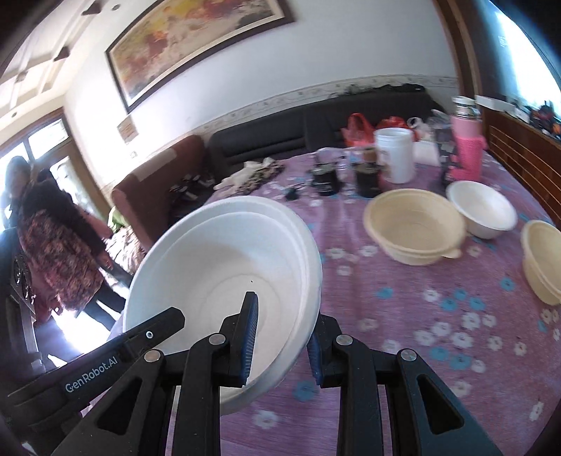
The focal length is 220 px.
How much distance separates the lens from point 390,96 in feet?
3.413

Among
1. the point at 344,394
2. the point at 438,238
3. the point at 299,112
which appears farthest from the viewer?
the point at 299,112

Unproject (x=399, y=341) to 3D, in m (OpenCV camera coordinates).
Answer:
(0.128, 0.103, 0.180)

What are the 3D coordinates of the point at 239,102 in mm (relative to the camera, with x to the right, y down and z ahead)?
(-306, -1157, 1496)

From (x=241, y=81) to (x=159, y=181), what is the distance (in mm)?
1028

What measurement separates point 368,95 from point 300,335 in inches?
62.75

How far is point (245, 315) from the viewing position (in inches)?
3.66

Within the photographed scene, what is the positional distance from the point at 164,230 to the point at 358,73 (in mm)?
1823

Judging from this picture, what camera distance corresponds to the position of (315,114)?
126.2 centimetres

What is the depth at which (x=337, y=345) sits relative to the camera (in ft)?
0.239

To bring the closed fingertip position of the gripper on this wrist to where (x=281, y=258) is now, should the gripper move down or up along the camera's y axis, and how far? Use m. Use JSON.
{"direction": "up", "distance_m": 0.025}

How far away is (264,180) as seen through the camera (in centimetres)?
59.6

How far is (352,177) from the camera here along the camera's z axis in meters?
0.468

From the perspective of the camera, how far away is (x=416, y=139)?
920mm

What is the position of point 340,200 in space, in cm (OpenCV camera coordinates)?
(12.7, -8.1, 40.7)

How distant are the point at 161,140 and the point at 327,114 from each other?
65.60 inches

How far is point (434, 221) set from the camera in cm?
27.0

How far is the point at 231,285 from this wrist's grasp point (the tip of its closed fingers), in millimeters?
58

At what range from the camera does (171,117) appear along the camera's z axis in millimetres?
1654

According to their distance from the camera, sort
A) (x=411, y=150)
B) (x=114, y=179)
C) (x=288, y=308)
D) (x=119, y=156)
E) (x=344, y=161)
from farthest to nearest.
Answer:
(x=114, y=179)
(x=119, y=156)
(x=344, y=161)
(x=411, y=150)
(x=288, y=308)

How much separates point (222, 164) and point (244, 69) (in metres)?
0.830

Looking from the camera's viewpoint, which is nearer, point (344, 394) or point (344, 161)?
point (344, 394)

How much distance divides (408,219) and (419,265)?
0.094 meters

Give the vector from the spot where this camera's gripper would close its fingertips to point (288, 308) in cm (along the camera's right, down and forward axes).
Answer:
(0.7, 0.8, 1.1)

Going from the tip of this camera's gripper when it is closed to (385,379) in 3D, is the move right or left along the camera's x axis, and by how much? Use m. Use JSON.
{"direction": "right", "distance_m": 0.039}

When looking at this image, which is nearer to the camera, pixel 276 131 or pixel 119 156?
pixel 276 131
